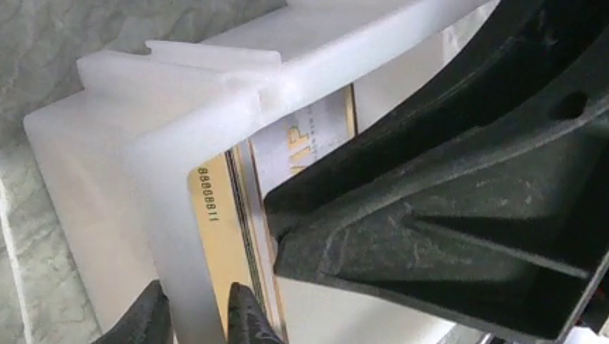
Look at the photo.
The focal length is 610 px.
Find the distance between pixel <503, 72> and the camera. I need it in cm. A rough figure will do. 18
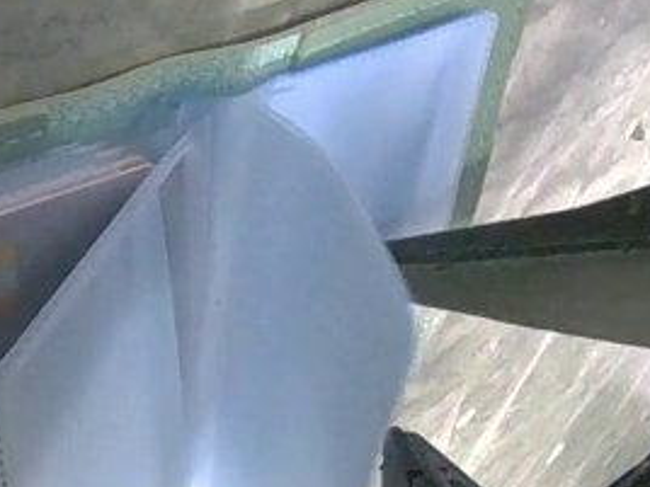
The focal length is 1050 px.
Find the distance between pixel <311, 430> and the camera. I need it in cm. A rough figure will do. 17
